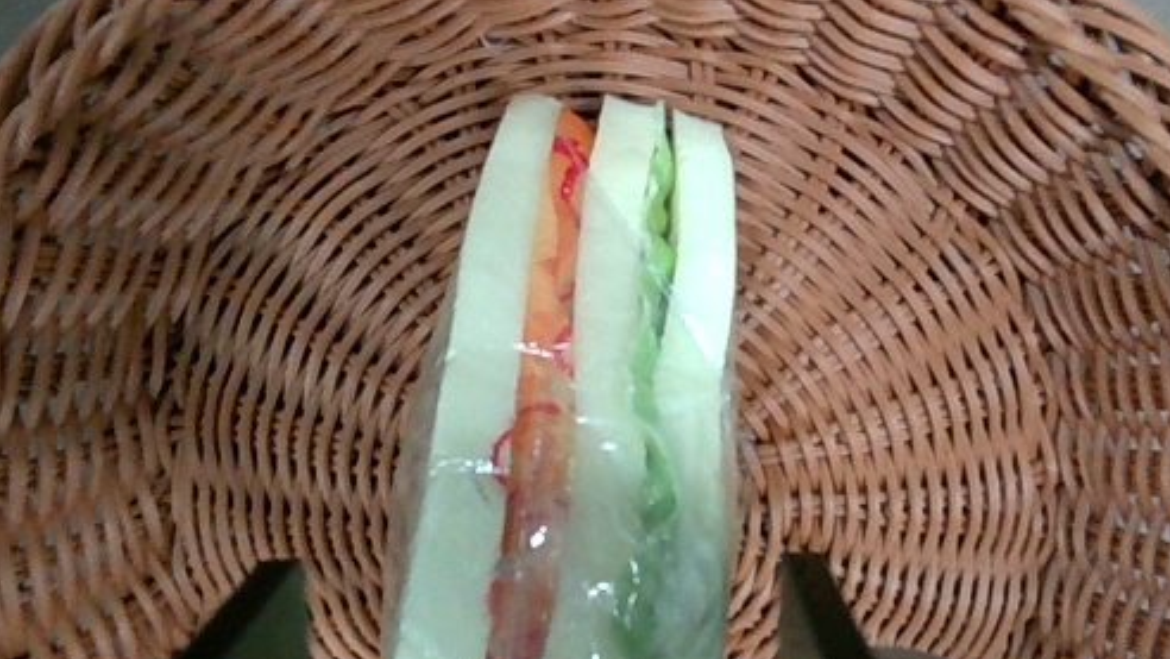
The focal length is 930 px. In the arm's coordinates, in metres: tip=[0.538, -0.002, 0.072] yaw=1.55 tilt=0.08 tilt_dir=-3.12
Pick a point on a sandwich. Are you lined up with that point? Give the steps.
Sandwich: at (583, 467)
Going straight down, the gripper lands at: (603, 583)
Offset right in the picture: about -0.001 m
Offset up in the picture: about 0.027 m
Picture right, in the arm's axes = (cos(yaw), sin(yaw)) = (cos(1.55), sin(1.55)) = (0.021, 1.000)
Picture up, in the arm's axes = (-sin(yaw), cos(yaw)) = (-1.000, 0.021)
Move = offset right * picture right + offset up * picture up = -0.001 * (0.021, 1.000) + 0.027 * (-1.000, 0.021) = (-0.027, 0.000) m
Goal = tip + move = (0.538, -0.002) + (-0.027, 0.000) = (0.511, -0.002) m
Distance to move = sqrt((-0.027)^2 + 0.000^2) = 0.027 m
Lined up (within 0.02 m)? 0.027 >= 0.02, so no
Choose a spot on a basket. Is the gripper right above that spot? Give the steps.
Basket: at (997, 300)
Going straight down, the gripper lands at: (603, 583)
Offset right in the picture: about 0.089 m
Offset up in the picture: about 0.043 m
Picture right, in the arm's axes = (cos(yaw), sin(yaw)) = (cos(1.55), sin(1.55)) = (0.021, 1.000)
Picture up, in the arm's axes = (-sin(yaw), cos(yaw)) = (-1.000, 0.021)
Move = offset right * picture right + offset up * picture up = 0.089 * (0.021, 1.000) + 0.043 * (-1.000, 0.021) = (-0.041, 0.090) m
Goal = tip + move = (0.538, -0.002) + (-0.041, 0.090) = (0.497, 0.088) m
Distance to move = sqrt((-0.041)^2 + 0.090^2) = 0.099 m
Lined up (within 0.02 m)? 0.099 >= 0.02, so no
